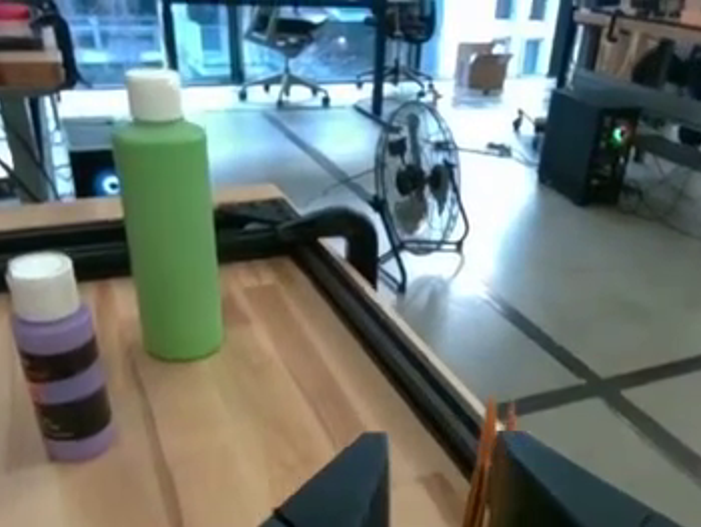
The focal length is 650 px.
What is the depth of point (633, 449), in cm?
169.3
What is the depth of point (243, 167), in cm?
339.0
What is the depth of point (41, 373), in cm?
29.5
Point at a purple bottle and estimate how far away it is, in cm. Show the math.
Pixel: (57, 339)
Edge pixels: (37, 254), (81, 460)
Apparent size = sqrt((81 - 37)**2 + (460 - 254)**2) = 211 px
True size ~ 10.2 cm
Distance = focal length * true size / apparent size = 650 * 10.2 / 211 = 31.4 cm
